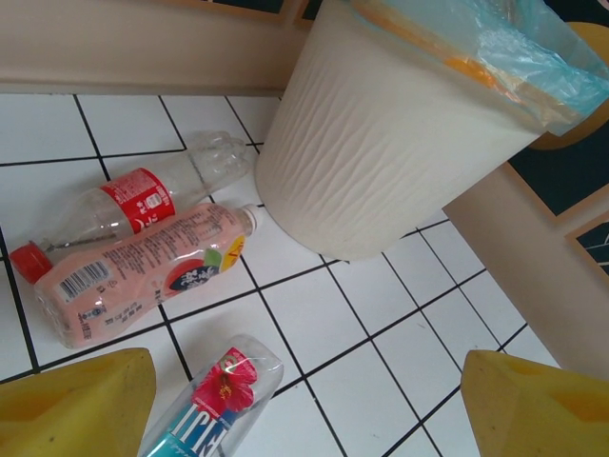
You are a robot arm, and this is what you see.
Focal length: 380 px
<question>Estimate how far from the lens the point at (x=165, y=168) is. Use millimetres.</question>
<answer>Maybe 388 millimetres.</answer>
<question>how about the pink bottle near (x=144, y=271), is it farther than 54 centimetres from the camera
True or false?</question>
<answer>False.</answer>
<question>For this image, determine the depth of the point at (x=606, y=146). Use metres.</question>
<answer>0.520 metres, roughly.</answer>
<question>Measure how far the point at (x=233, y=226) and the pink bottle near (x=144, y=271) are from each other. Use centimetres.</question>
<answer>Roughly 9.1 centimetres in a straight line.</answer>
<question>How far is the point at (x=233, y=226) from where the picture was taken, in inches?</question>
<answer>Approximately 13.9 inches.</answer>
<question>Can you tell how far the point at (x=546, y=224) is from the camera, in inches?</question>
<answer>The depth is 23.3 inches.</answer>
